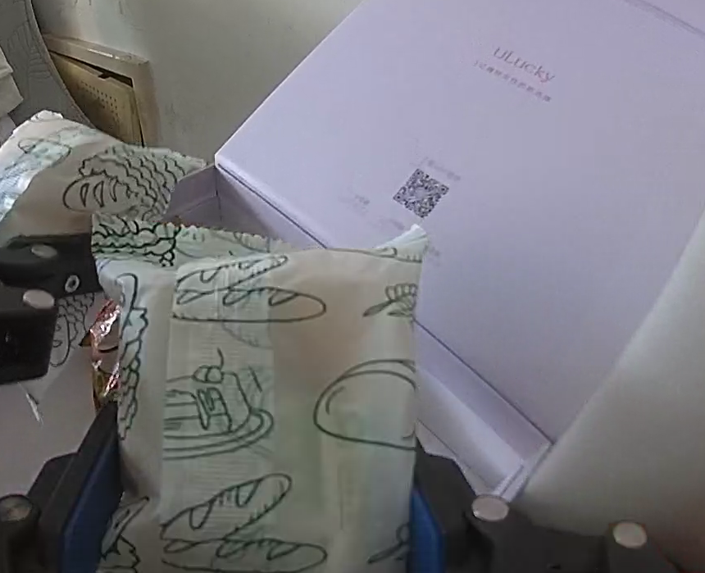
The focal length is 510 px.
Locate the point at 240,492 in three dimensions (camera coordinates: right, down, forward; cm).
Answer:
(-1.9, 3.7, 8.3)

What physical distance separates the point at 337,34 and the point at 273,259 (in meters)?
0.215

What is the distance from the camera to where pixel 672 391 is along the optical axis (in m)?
0.118

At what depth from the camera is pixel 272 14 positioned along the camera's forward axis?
50.8cm

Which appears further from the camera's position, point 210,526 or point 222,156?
point 222,156

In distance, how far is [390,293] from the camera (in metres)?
0.104

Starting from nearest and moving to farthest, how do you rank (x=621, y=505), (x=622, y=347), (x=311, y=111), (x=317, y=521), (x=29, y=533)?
(x=29, y=533) < (x=317, y=521) < (x=621, y=505) < (x=622, y=347) < (x=311, y=111)

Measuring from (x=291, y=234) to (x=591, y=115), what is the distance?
157 millimetres

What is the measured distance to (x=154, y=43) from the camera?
654 mm

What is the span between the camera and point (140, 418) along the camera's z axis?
8.5cm

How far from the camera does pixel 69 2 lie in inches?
27.77

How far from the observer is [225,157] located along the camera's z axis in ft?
0.860

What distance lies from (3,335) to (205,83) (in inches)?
25.57

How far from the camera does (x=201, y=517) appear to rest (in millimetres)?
80

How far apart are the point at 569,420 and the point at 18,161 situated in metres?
0.213

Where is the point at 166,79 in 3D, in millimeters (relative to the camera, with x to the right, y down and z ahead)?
(-276, -322, 690)

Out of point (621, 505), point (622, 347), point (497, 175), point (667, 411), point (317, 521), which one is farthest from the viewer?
point (497, 175)

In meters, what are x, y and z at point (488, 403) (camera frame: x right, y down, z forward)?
(0.055, 0.046, 0.192)

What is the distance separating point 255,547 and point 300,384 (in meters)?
0.032

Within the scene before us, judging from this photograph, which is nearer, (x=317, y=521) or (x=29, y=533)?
(x=29, y=533)

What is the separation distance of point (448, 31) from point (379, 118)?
6.8 centimetres

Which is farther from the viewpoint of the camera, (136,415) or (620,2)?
(620,2)

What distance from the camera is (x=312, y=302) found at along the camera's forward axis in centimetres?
10.0
